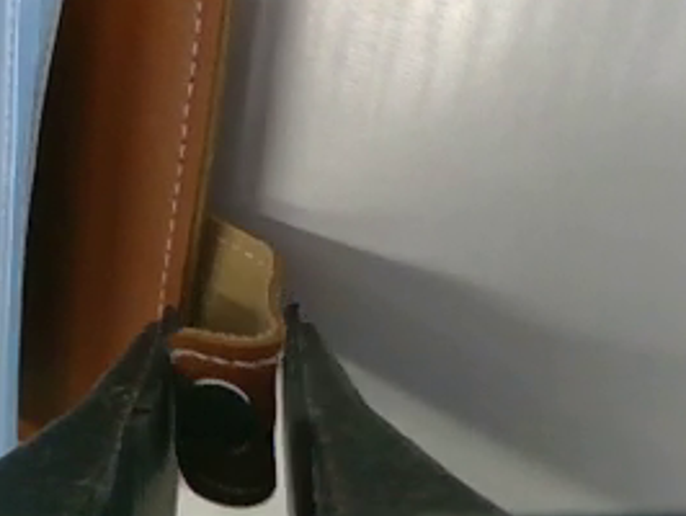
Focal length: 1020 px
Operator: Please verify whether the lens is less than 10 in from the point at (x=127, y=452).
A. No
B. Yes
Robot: B
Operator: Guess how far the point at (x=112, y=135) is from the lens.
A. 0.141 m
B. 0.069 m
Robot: A
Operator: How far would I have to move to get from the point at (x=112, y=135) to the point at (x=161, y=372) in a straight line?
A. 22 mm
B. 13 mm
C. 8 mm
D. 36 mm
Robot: D
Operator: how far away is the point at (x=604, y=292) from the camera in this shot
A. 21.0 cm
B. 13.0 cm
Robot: B
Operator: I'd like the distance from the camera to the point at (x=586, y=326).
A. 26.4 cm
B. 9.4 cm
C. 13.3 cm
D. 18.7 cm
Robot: C
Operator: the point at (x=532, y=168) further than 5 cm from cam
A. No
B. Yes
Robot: B
